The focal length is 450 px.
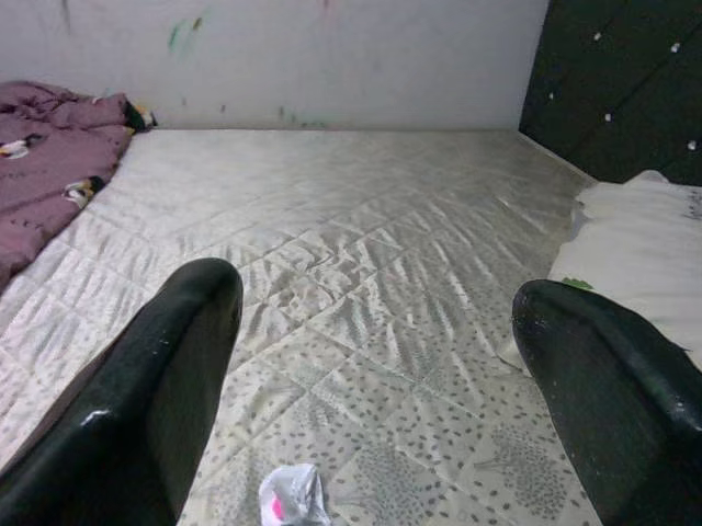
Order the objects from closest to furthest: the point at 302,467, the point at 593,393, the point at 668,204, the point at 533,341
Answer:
the point at 593,393, the point at 533,341, the point at 302,467, the point at 668,204

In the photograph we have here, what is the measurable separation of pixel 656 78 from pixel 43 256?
132.9cm

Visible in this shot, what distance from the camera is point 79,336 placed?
0.620 meters

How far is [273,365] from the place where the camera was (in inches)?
23.23

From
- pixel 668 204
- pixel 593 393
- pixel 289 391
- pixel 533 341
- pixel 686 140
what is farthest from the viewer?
pixel 686 140

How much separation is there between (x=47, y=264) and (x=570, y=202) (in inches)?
43.90

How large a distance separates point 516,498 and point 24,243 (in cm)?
85.0

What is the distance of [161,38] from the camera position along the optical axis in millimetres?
1284

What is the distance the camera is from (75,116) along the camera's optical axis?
1.241 m

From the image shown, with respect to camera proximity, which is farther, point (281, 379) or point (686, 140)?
point (686, 140)

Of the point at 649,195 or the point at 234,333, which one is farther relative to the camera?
the point at 649,195

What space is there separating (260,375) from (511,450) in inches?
12.33

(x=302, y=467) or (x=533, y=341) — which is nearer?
(x=533, y=341)

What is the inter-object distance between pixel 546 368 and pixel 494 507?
1.405ft

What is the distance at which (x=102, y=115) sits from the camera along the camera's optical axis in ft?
4.092

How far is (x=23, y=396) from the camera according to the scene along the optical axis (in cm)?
53.5

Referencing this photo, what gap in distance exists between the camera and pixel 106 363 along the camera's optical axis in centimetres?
6.4

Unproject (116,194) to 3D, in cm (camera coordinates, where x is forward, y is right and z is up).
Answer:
(99.5, -52.8, 15.4)

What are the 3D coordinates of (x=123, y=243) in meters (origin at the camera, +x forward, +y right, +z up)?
(0.827, -0.426, 0.036)

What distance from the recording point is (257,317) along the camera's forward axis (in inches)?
26.40

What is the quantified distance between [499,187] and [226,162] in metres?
0.715

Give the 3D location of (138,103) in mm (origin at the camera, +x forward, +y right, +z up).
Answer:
(1359, -655, 488)

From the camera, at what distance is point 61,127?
1218 millimetres
